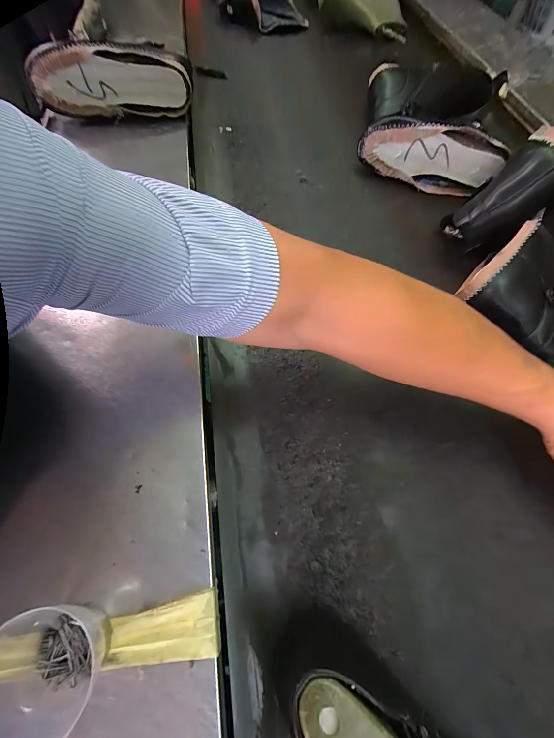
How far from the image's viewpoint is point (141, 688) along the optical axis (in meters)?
0.20

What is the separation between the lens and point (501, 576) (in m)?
0.27

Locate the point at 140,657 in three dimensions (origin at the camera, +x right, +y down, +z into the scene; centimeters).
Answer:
(-9.3, 19.7, 20.3)

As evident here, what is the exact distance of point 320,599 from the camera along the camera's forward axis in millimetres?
259

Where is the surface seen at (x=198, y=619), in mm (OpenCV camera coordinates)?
(-56, 180, 215)

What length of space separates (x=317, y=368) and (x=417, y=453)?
0.14m

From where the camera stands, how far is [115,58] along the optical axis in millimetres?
456

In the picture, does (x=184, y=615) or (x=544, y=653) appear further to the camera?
(x=544, y=653)

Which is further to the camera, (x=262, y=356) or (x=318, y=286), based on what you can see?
(x=262, y=356)

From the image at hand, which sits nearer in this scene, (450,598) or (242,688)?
(242,688)

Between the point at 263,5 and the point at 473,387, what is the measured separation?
1.44 metres

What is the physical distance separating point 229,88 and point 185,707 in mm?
1112

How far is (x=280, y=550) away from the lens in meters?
0.27

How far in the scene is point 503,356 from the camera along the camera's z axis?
23.4 cm

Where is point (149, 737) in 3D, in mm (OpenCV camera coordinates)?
(-81, 235, 190)

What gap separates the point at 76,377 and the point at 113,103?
1.623ft

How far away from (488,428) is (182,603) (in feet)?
1.08

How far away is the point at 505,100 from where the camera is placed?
626 mm

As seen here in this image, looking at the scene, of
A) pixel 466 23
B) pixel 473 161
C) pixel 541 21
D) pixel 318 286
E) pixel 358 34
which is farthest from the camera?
pixel 541 21

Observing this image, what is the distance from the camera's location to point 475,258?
44.4 cm

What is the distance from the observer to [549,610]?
0.26m

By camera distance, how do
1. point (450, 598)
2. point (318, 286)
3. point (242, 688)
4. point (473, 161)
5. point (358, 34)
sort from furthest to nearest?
point (358, 34) > point (473, 161) > point (450, 598) > point (242, 688) > point (318, 286)

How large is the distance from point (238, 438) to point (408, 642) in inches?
8.90
